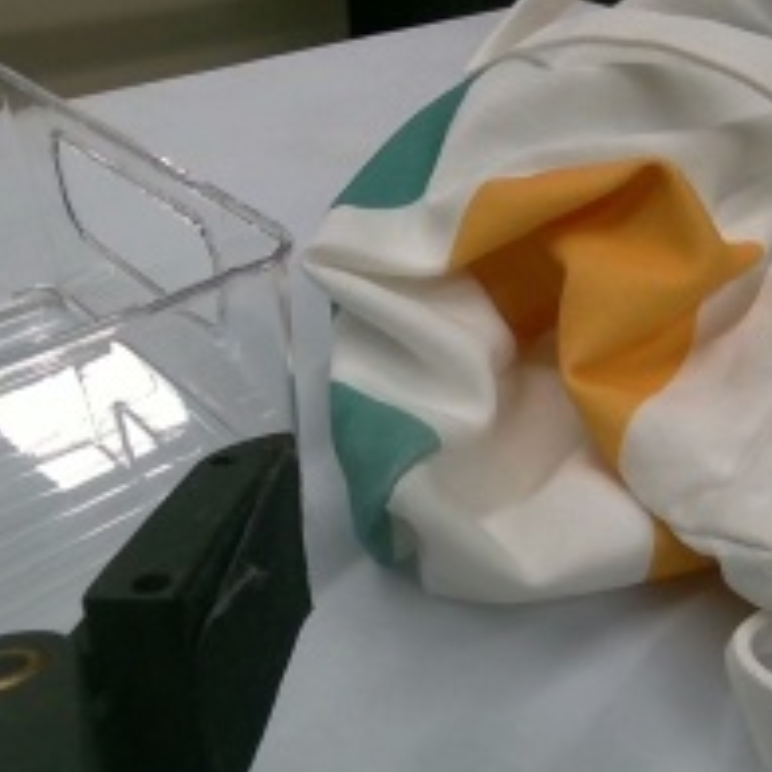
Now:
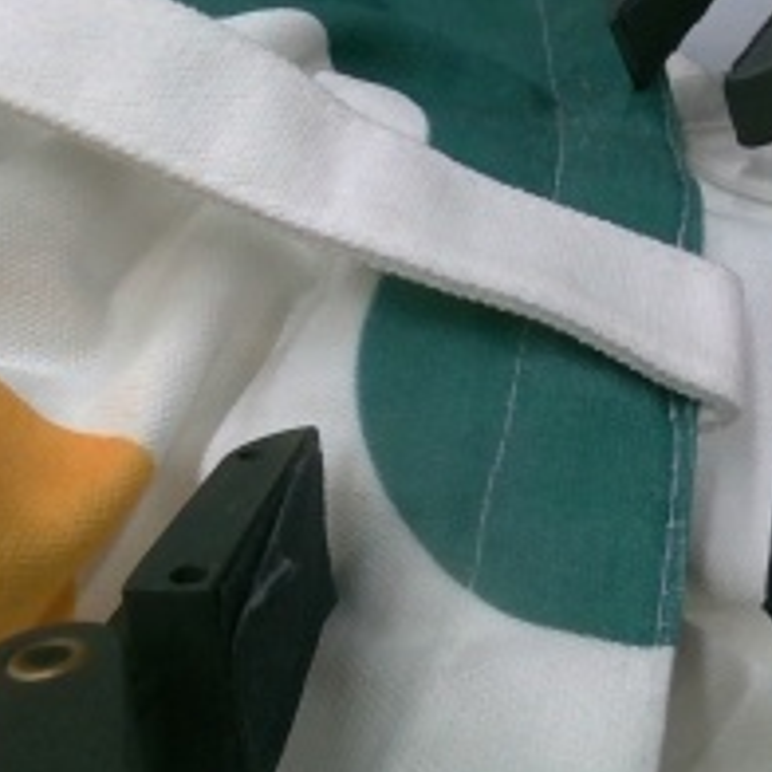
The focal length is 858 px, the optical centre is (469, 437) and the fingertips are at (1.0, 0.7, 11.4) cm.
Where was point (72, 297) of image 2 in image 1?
[713, 193]
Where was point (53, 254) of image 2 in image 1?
[714, 169]
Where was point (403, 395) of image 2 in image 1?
out of view
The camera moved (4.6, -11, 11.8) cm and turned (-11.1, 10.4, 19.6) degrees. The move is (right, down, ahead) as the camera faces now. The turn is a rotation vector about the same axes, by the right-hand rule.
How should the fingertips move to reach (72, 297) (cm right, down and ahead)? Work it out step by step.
Same point in image 1: (713, 193)
Lens distortion: small
With the camera's turn undone = (713, 193) rotated by (11.1, -10.4, -19.6) degrees = (438, -35)
Disparity in x = 438 - 72 = 366 px
Pixels from centre = 438 - 469 = -31 px
Depth = (focal length * move right - pixels from centre * move ahead) / disparity = (858 * 4.6 - (-31) * 11.8) / 366 = (3946.8 - (-365.8)) / 366 = 4312.6 / 366 = 11.8 cm
Right of the camera = (x - centre x) * depth / focal length = (72 - 469) * 11.8 / 858 = -5.5 cm
Down from the camera = (y - centre y) * depth / focal length = (297 - 437) * 11.8 / 858 = -1.9 cm
Offset = (right, down, depth) - fingertips = (-5.5, -1.9, 11.8) - (1.0, 0.7, 11.4) = (-6.5, -2.6, 0.4) cm
Would the fingertips close on that exact spot? no
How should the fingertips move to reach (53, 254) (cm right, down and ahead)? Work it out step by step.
Same point in image 1: (714, 169)
Lens distortion: small
With the camera's turn undone = (714, 169) rotated by (11.1, -10.4, -19.6) degrees = (430, -62)
Disparity in x = 430 - 53 = 377 px
Pixels from centre = 430 - 469 = -39 px
Depth = (focal length * move right - pixels from centre * move ahead) / disparity = (858 * 4.6 - (-39) * 11.8) / 377 = (3946.8 - (-460.2)) / 377 = 4407 / 377 = 11.7 cm
Right of the camera = (x - centre x) * depth / focal length = (53 - 469) * 11.7 / 858 = -5.7 cm
Down from the camera = (y - centre y) * depth / focal length = (254 - 437) * 11.7 / 858 = -2.5 cm
Offset = (right, down, depth) - fingertips = (-5.7, -2.5, 11.7) - (1.0, 0.7, 11.4) = (-6.7, -3.2, 0.3) cm
Would the fingertips close on that exact spot? no
